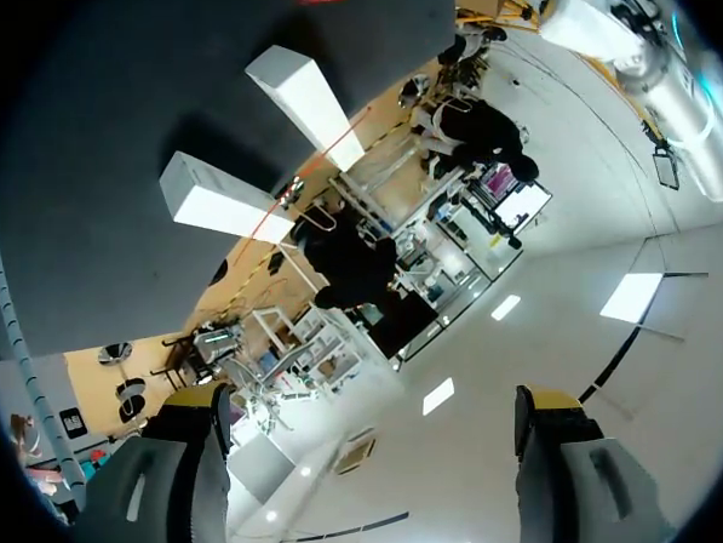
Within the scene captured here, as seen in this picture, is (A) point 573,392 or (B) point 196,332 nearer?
(A) point 573,392

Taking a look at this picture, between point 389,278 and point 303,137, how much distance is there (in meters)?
1.314

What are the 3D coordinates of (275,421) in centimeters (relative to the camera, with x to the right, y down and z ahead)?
(-117.7, 198.5, 286.0)

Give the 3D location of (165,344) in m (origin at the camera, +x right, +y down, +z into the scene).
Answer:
(-1.933, 0.694, 1.878)

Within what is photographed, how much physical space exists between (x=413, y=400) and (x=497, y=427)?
7.832ft

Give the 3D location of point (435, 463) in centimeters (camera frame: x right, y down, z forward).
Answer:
(72.5, 194.1, 196.7)

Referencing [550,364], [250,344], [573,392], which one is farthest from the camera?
[250,344]

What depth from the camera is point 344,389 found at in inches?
190.74

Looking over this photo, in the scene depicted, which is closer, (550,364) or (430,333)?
(550,364)

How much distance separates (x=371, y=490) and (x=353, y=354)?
8.570 ft

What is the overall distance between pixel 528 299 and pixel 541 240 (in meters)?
1.486

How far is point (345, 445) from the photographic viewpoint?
13.668ft

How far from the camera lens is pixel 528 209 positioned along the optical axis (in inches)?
78.57

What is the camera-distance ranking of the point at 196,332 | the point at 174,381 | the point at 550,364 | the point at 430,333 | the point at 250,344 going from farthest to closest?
1. the point at 430,333
2. the point at 250,344
3. the point at 174,381
4. the point at 196,332
5. the point at 550,364

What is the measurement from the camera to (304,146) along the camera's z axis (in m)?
0.507

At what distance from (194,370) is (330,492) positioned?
103.18 inches

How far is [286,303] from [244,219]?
11.665ft

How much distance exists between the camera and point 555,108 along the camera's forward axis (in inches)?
62.79

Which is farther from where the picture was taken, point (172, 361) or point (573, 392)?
point (172, 361)

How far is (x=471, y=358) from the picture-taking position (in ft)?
12.232

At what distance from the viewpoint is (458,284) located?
598.9 centimetres

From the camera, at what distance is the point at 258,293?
2788 mm

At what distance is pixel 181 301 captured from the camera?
0.570 m
